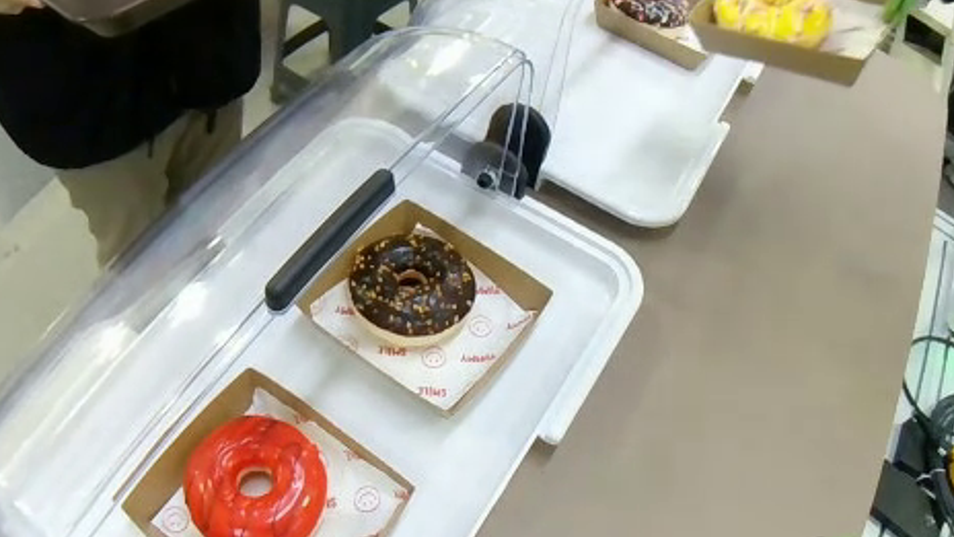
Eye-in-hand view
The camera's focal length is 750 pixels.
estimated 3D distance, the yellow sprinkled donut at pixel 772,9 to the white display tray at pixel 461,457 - 0.405 meters
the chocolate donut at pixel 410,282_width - 0.091 meters
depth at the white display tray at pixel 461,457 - 0.502 meters
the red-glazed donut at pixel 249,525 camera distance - 0.418 meters
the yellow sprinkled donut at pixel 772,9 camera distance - 0.510 meters
